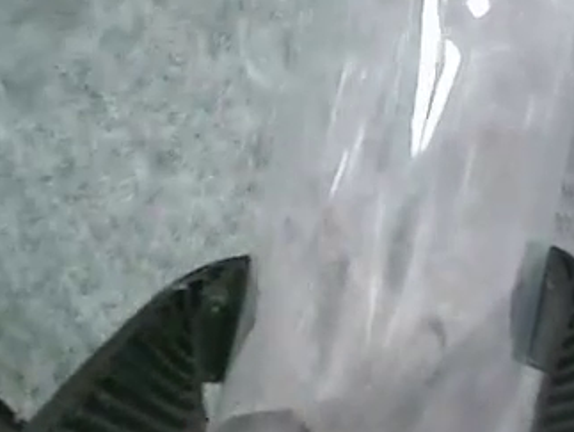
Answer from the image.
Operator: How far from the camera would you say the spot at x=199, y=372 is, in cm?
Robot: 10.8
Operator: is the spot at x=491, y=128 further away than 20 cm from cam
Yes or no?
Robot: no
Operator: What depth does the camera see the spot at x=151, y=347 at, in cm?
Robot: 11.1
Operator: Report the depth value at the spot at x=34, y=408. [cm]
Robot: 20.7
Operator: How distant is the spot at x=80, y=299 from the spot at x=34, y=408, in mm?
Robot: 35
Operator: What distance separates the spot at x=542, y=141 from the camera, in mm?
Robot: 145
